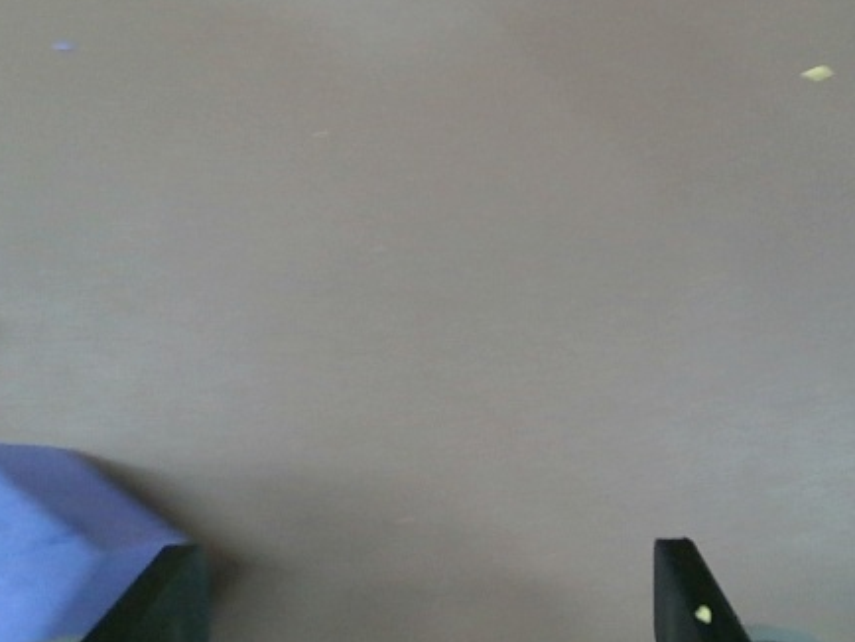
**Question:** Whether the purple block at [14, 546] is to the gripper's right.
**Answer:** no

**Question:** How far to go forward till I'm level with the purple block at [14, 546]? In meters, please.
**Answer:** 0.062 meters

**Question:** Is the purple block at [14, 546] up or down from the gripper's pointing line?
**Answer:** down

